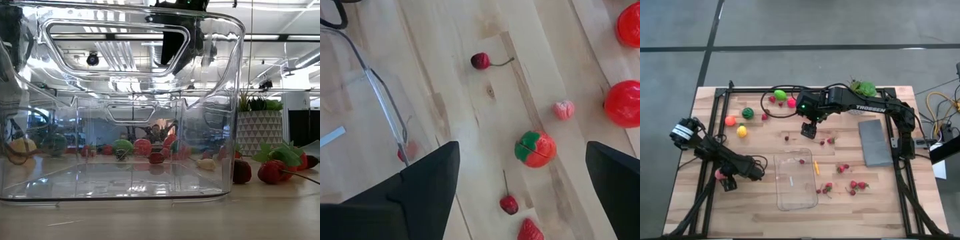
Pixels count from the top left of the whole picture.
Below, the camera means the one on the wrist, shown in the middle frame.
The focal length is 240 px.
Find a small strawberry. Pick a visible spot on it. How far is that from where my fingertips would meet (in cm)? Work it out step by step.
Where the fingertips would meet: pixel (529, 151), depth ≈ 10.9 cm
Small strawberry: pixel (536, 148), depth ≈ 26.2 cm
Ahead = object depth − fingertip depth = 26.2 − 10.9 = 15.3 cm
Right of the fingertips ≈ 2.3 cm
Down from the fingertips ≈ 2.3 cm
Straight-line distance = √(ahead² + right² + down²) = √(15.3² + 2.3² + 2.3²) = 15.6 cm
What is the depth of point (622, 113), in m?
0.27
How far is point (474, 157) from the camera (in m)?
0.30
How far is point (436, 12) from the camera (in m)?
0.31
